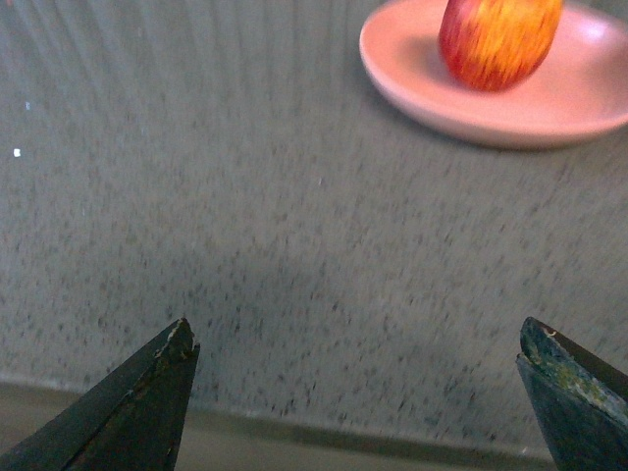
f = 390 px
Where along the depth axis is the spot at (340, 424), counting from the camera (meters)?
I'd estimate 0.153 m.
Compute the depth of the spot at (267, 258) in camera coordinates. Use meters.
The camera is 0.206 m from the spot at (267, 258).
Estimate depth: the spot at (78, 155). Use meters.
Close to 0.276 m.
is the camera less than 0.2 m away from the spot at (407, 129)
nope
which one closer to camera, the spot at (183, 398) or the spot at (151, 330)?
Pretty sure it's the spot at (183, 398).
how far apart the spot at (183, 398) and the spot at (340, 424)
Use meters.
Somewhere around 0.081 m.
